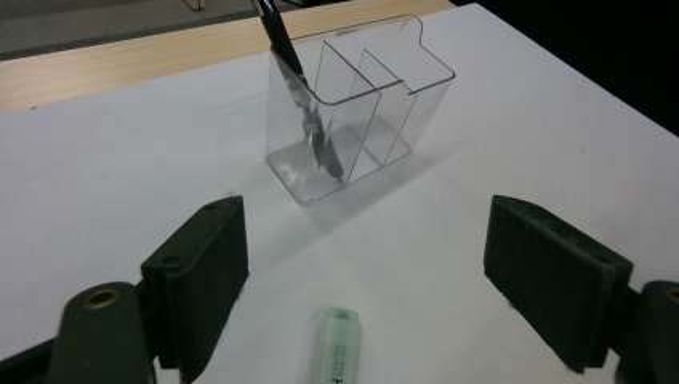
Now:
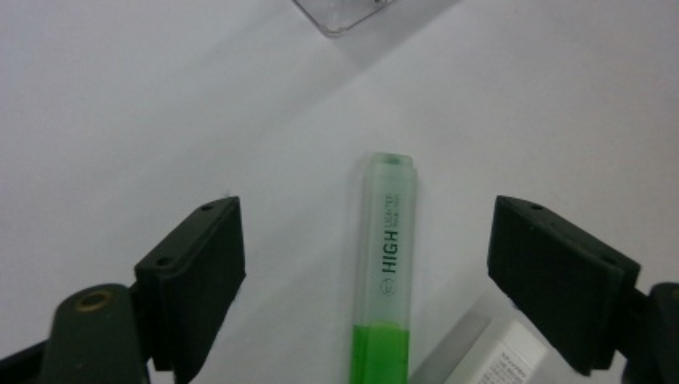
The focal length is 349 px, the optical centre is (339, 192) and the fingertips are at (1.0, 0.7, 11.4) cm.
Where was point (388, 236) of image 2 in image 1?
[334, 383]
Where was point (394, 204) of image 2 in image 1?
[341, 354]
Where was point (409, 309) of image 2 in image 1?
out of view
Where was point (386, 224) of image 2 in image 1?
[333, 372]
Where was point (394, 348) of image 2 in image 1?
out of view
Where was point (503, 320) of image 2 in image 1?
out of view
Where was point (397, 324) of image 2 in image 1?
out of view
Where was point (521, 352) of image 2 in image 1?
out of view
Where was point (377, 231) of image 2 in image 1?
[325, 377]
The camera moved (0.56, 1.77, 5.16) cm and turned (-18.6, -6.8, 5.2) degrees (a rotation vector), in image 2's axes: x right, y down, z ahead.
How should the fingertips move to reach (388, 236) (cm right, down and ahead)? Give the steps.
Match in image 1: (334, 383)
Lens distortion: small, but the point shifts too little to triangulate reliably
Depth by eye ≈ 15.8 cm
Right of the camera = (x − centre x) × depth / focal length = (388 − 339) × 15.8 / 349 = 2.2 cm
Down from the camera = (y − centre y) × depth / focal length = (236 − 192) × 15.8 / 349 = 2.0 cm
Offset = (right, down, depth) − fingertips = (2.2, 2.0, 15.8) − (1.0, 0.7, 11.4) = (1.2, 1.3, 4.4) cm
Is that point where the fingertips would close? no
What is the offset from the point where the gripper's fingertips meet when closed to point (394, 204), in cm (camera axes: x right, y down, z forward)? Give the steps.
Match in image 1: (341, 354)
Lens distortion: small
With the camera's turn undone = (341, 354) rotated by (18.6, 6.8, -5.2) degrees = (390, 229)
Parallax in y = 229 − 204 = 25 px
Pixels from centre = 229 − 192 = 37 px
Depth = (focal length × move down − pixels from centre × move ahead) / parallax = (349 × 1.77 − 37 × 5.16) / 25 = (617.73 − 190.92) / 25 = 426.81 / 25 = 17.1 cm
Right of the camera = (x − centre x) × depth / focal length = (394 − 339) × 17.1 / 349 = 2.7 cm
Down from the camera = (y − centre y) × depth / focal length = (204 − 192) × 17.1 / 349 = 0.6 cm
Offset = (right, down, depth) − fingertips = (2.7, 0.6, 17.1) − (1.0, 0.7, 11.4) = (1.7, -0.1, 5.7) cm
Is that point where the fingertips would close? no
